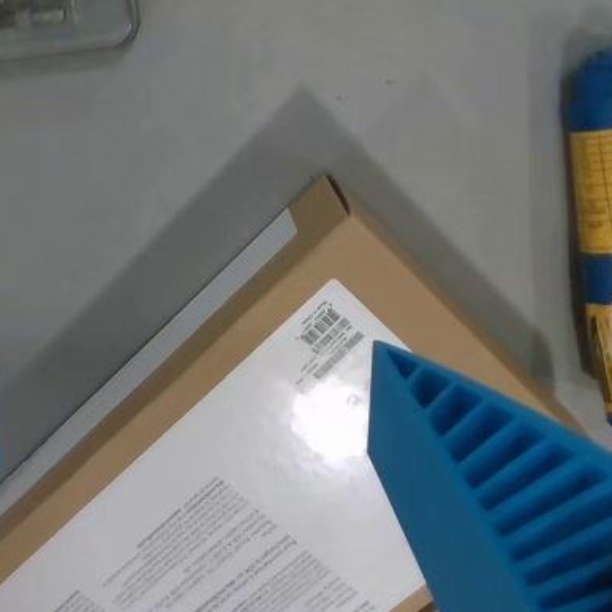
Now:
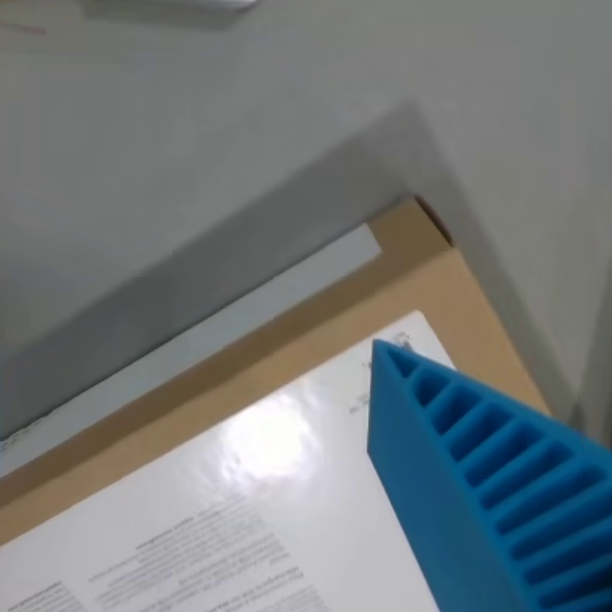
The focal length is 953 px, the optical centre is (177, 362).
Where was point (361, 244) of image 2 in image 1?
[282, 228]
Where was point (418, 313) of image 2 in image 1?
[335, 282]
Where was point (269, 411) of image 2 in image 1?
[226, 398]
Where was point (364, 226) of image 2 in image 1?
[286, 211]
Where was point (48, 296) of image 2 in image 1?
[18, 335]
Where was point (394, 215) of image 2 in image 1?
[309, 195]
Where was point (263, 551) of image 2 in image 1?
[254, 527]
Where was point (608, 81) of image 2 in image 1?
[478, 28]
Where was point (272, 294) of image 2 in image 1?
[215, 291]
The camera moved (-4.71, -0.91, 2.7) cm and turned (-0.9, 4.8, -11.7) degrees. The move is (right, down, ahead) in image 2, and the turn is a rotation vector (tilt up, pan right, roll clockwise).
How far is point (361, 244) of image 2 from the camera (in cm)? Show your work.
In image 1: (282, 228)
Lens distortion: small
Corrected for the turn = (282, 228) rotated by (0.9, -4.8, 11.7) degrees = (229, 230)
Disparity in x = 229 - 361 = -132 px
Pixels from centre = 229 - 177 = 52 px
Depth = (focal length × move right - pixels from centre × move ahead) / disparity = (953 × (-4.71) - 52 × 2.7) / (-132) = (-4488.63 - 140.4) / (-132) = -4629.03 / (-132) = 35.1 cm
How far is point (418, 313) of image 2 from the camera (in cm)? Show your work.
In image 1: (335, 282)
Lens distortion: small
Corrected for the turn = (335, 282) rotated by (0.9, -4.8, 11.7) degrees = (269, 293)
Disparity in x = 269 - 418 = -149 px
Pixels from centre = 269 - 177 = 92 px
Depth = (focal length × move right - pixels from centre × move ahead) / disparity = (953 × (-4.71) - 92 × 2.7) / (-149) = (-4488.63 - 248.4) / (-149) = -4737.03 / (-149) = 31.8 cm
